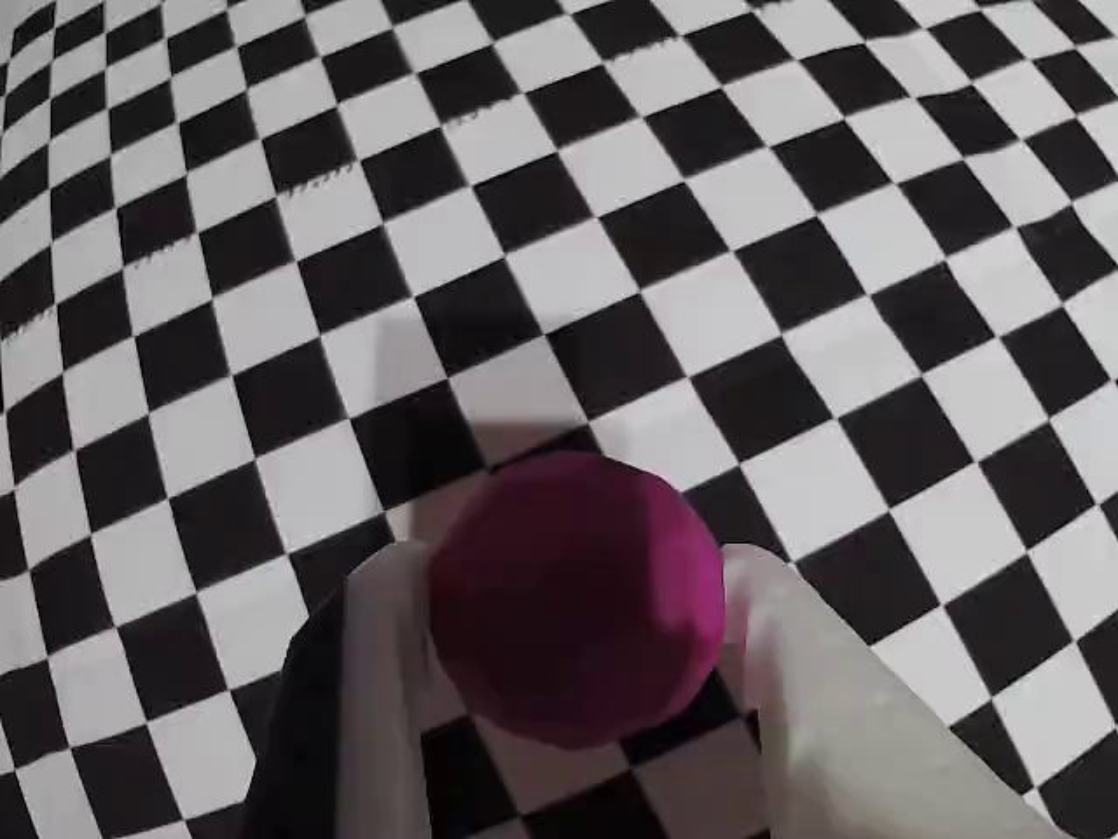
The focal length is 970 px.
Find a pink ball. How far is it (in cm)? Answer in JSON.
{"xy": [580, 602], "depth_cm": 11.1}
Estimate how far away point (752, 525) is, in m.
0.167
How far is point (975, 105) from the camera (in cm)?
20.6
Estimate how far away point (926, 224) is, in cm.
19.1
